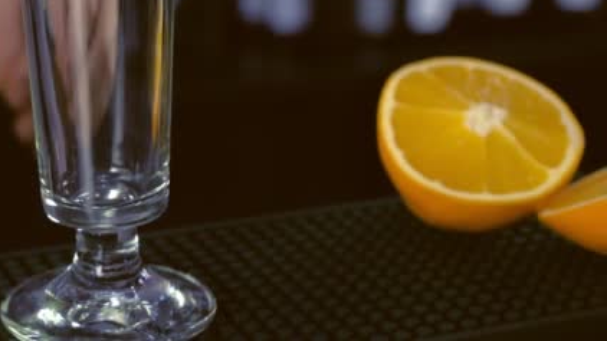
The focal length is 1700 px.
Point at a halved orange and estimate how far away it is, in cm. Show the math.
Location: (473, 141)
Opposite edges: (377, 120), (578, 163)
Size in pixels = sqrt((578 - 377)^2 + (163 - 120)^2) = 206 px
True size ≈ 7.7 cm
Distance = focal length * true size / size in pixels = 1700 * 7.7 / 206 = 63.5 cm
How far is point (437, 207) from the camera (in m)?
0.620
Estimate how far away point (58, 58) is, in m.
0.543
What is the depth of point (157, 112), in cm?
55.1
